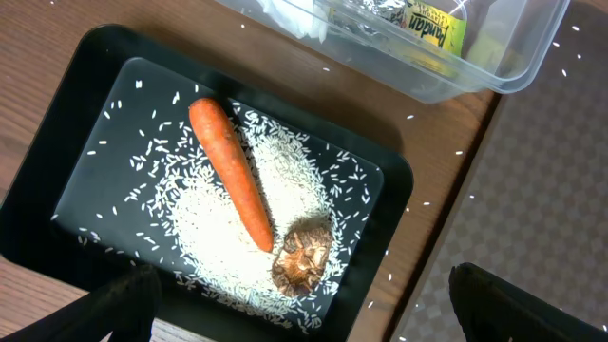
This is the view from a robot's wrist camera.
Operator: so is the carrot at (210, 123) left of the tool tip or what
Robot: Yes.
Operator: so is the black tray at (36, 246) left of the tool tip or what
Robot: Yes.
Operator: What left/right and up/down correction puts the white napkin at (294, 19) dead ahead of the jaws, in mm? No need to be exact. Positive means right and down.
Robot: -8, -73
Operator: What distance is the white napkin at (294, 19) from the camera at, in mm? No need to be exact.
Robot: 244
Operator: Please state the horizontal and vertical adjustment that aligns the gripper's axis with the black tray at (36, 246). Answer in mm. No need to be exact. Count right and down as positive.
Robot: -210, 86
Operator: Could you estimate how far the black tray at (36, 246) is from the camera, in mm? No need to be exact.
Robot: 239
